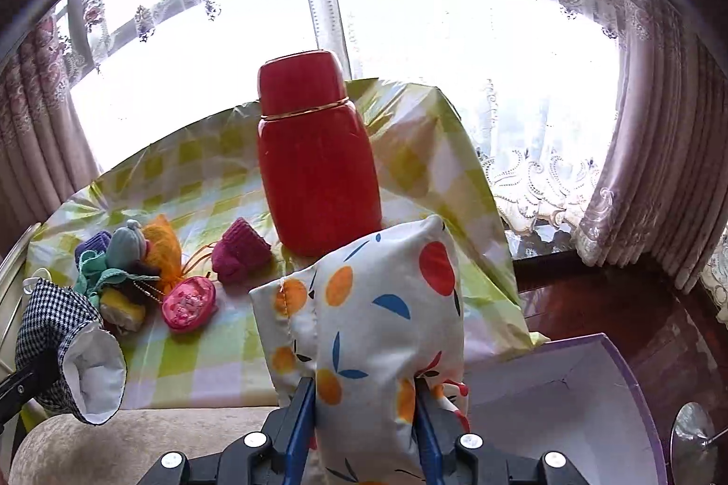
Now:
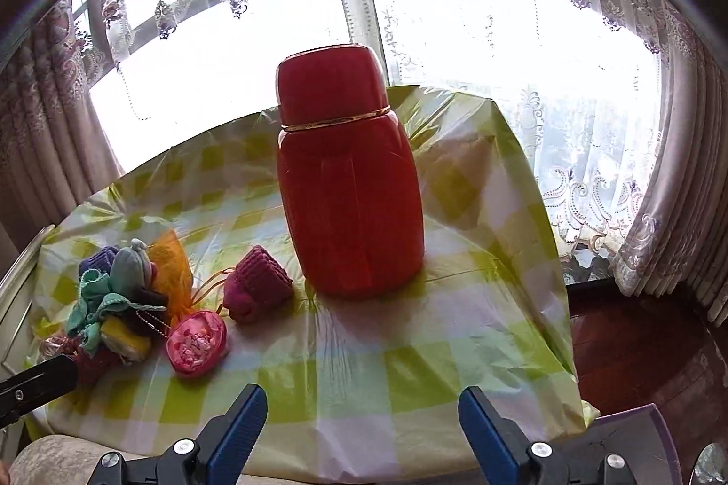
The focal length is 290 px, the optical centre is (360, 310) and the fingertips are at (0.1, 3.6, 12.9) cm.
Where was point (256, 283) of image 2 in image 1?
[241, 248]
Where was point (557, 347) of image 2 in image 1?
[501, 283]
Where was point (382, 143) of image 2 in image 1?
[343, 127]
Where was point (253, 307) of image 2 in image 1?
[238, 268]
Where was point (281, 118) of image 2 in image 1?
[260, 110]
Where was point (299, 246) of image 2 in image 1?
[277, 216]
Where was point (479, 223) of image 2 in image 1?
[429, 191]
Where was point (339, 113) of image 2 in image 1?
[308, 104]
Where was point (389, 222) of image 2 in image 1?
[349, 189]
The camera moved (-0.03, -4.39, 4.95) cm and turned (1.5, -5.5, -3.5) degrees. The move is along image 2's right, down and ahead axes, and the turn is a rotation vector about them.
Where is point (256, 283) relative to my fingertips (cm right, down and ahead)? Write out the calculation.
Match in image 1: (241, 248)
Lens distortion: too large to triangulate
Depth ~ 26.4 cm
Right of the camera ~ -10.0 cm
Down from the camera ~ -2.6 cm
Offset = (right, down, depth) - fingertips = (-10.0, -2.6, 26.4) - (0.1, 3.6, 12.9) = (-10.1, -6.2, 13.5) cm
Is that point where the fingertips would close? no
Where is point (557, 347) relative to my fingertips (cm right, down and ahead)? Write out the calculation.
Match in image 1: (501, 283)
Lens distortion: too large to triangulate
Depth ~ 20.9 cm
Right of the camera ~ 17.2 cm
Down from the camera ~ 3.2 cm
Offset = (right, down, depth) - fingertips = (17.2, 3.2, 20.9) - (0.1, 3.6, 12.9) = (17.1, -0.4, 8.0) cm
Is that point where the fingertips would close? no
